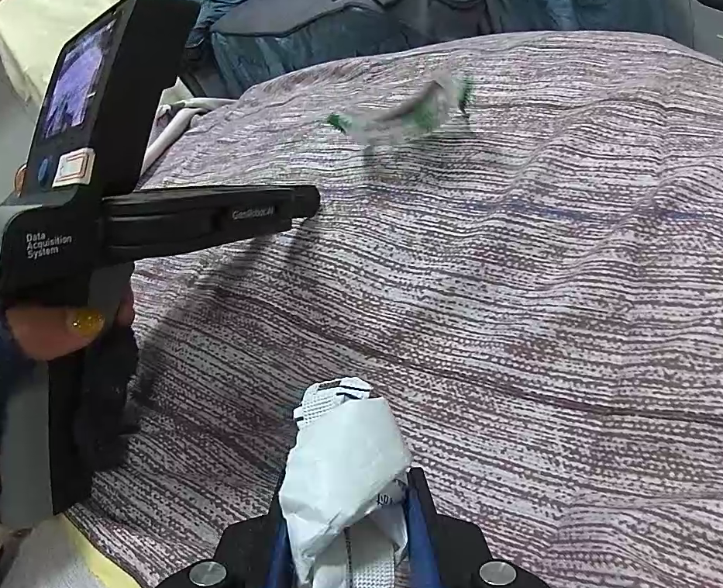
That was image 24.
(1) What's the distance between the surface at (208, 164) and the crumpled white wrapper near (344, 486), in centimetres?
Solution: 40.6
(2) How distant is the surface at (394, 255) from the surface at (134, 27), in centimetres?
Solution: 16.1
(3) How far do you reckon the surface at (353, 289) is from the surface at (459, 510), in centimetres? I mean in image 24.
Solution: 12.1
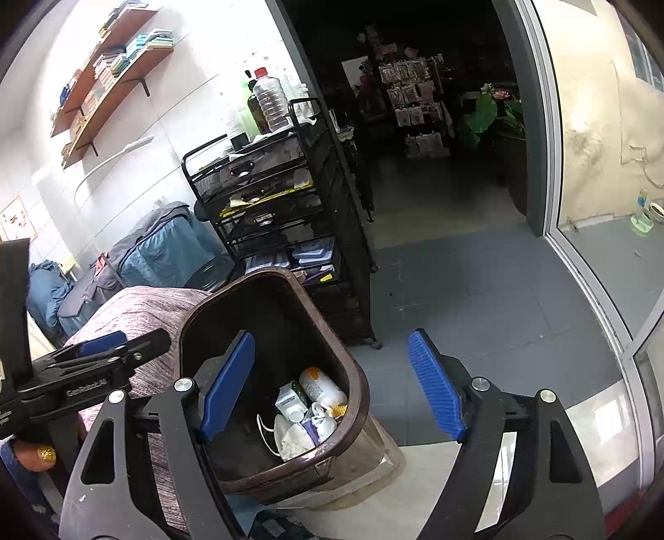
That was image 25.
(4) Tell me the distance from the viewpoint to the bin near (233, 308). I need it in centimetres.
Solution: 39.9
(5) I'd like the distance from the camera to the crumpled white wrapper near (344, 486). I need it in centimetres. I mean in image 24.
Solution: 9.9
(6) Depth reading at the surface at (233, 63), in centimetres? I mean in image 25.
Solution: 75.1
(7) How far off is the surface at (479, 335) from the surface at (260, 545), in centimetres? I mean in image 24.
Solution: 14.7
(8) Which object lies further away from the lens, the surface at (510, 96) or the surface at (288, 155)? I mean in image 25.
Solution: surface at (510, 96)
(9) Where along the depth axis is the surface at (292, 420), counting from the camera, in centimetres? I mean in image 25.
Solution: 39.8
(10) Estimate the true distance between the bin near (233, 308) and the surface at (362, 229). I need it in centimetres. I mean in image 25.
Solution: 89.4
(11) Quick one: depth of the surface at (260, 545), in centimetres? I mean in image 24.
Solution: 8.2
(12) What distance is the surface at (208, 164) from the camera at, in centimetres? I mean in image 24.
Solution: 43.8
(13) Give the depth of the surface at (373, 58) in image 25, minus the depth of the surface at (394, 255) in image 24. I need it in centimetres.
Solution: 161.2
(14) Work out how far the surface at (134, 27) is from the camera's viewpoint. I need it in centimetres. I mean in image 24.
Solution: 13.4
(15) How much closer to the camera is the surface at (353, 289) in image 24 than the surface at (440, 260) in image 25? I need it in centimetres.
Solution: 101.2
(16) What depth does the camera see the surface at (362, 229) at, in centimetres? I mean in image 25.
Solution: 120.1
